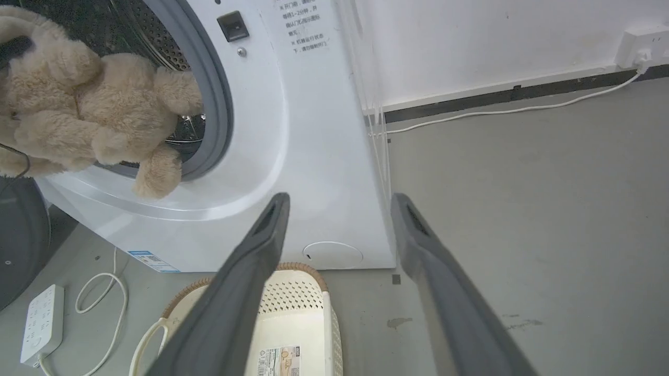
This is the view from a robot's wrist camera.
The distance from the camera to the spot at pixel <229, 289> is 0.067 metres.
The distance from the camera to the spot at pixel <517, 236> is 0.503 metres.
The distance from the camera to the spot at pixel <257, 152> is 0.338 metres.
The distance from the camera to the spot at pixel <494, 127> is 0.720 metres.
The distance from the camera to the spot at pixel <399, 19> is 0.647 metres.
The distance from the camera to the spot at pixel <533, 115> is 0.704 metres.
